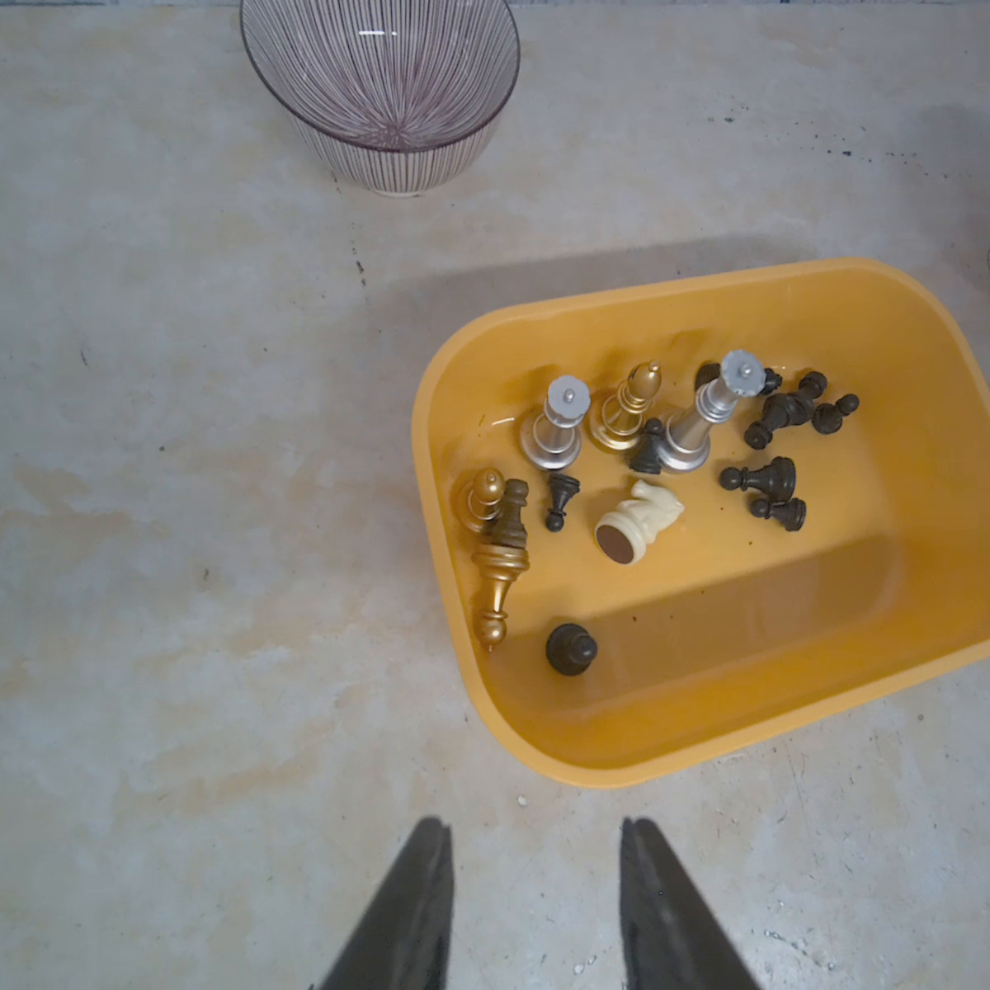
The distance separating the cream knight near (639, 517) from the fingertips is 0.169m.
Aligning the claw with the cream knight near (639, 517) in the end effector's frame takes 0.055m to the right and 0.024m down.
